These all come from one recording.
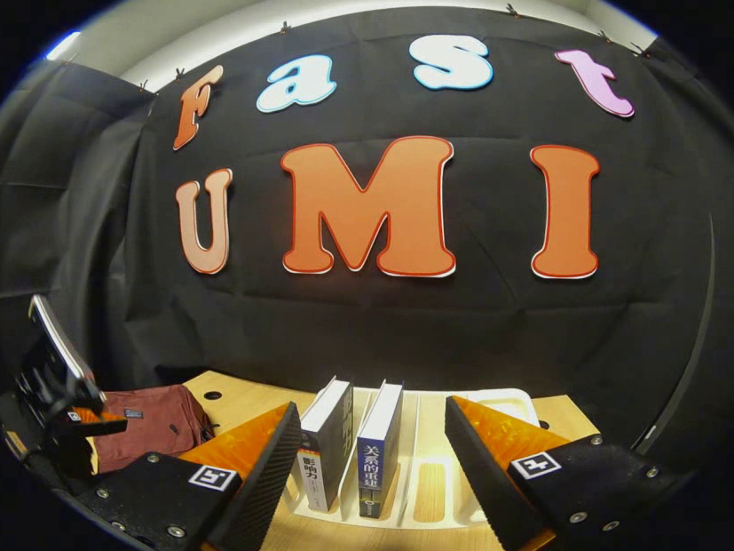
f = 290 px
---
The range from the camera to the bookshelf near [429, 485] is 33.8 centimeters.
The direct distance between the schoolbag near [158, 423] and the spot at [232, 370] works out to 36.3 centimeters.
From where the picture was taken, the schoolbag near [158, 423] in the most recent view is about 37.5 centimeters away.
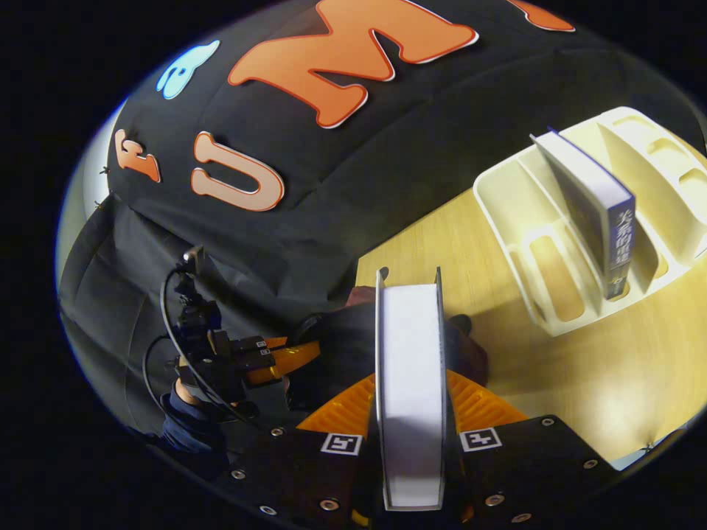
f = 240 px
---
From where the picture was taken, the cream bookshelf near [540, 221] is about 30.4 centimeters away.
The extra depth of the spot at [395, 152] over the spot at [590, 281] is 21.2 centimeters.
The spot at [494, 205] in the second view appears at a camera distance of 29.5 centimeters.
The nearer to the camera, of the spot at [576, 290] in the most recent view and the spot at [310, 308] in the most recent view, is the spot at [576, 290] in the most recent view.
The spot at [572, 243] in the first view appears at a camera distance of 42.6 centimeters.
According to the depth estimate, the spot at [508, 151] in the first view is 42.8 centimeters from the camera.
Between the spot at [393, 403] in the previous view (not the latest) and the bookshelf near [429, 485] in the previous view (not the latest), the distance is 23.0 centimeters.
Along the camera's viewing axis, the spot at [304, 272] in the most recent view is 79.6 centimeters out.
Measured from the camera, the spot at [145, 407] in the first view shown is 39.7 centimeters away.
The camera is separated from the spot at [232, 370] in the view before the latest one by 73.7 centimeters.
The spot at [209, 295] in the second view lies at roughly 63.6 centimeters from the camera.
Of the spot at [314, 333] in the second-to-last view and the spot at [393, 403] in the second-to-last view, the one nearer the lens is the spot at [393, 403] in the second-to-last view.
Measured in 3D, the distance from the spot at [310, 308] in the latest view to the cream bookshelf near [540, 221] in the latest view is 70.7 centimeters.
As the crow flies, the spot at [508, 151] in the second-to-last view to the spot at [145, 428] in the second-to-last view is 93.0 centimeters.
